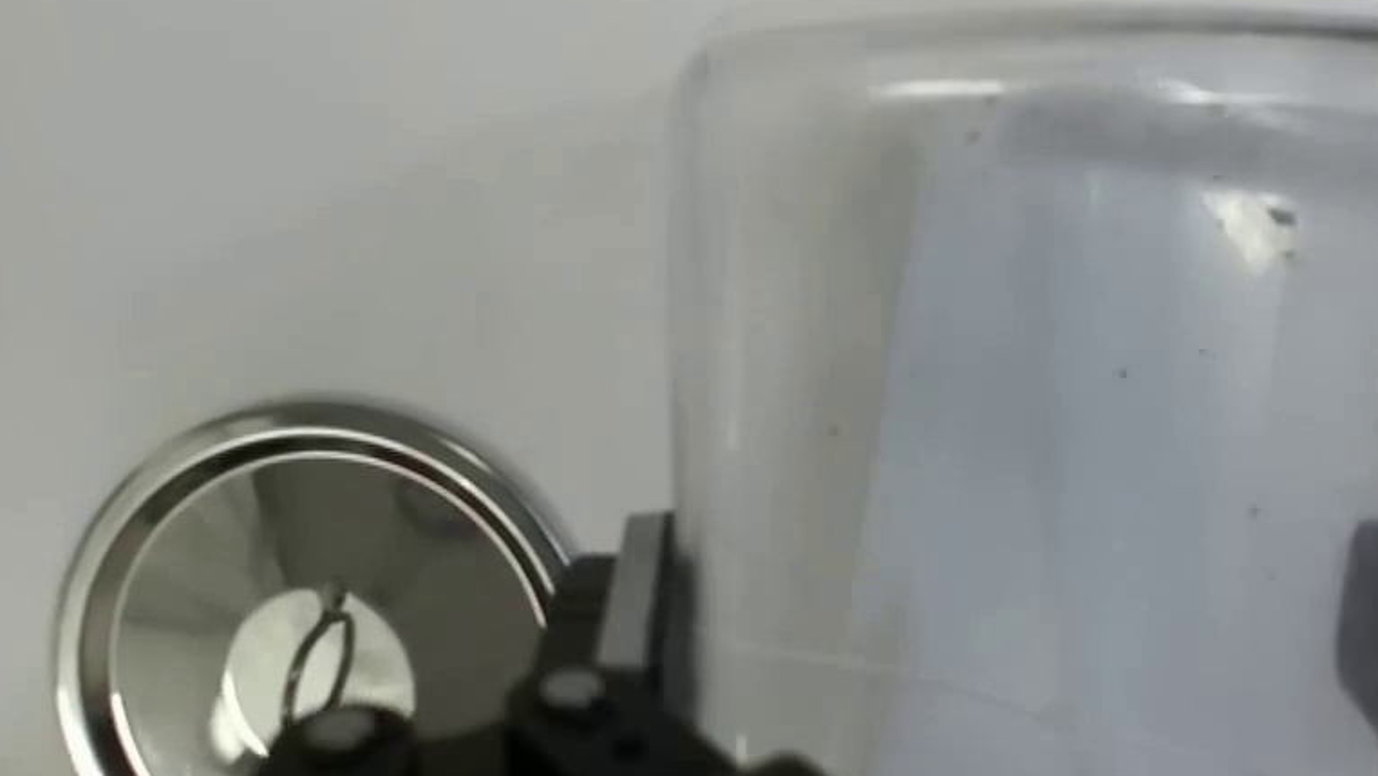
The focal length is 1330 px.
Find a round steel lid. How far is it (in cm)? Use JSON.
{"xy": [319, 559], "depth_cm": 23.8}
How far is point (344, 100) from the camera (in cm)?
22.9
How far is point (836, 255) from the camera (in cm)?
19.3
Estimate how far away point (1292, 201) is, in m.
0.184
